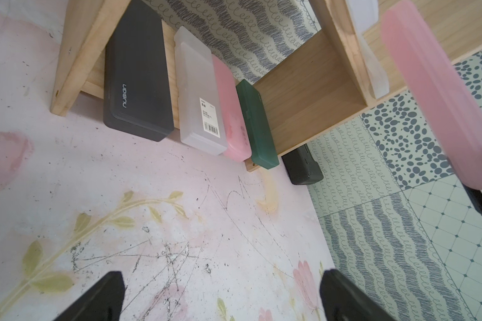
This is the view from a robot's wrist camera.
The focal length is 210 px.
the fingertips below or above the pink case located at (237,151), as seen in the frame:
below
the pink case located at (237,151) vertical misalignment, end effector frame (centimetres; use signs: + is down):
5.5
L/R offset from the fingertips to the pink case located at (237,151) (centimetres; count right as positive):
2.6
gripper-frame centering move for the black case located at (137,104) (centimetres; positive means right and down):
[-8.6, -4.1]
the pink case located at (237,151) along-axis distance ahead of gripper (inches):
10.2
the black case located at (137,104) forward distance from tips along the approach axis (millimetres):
155
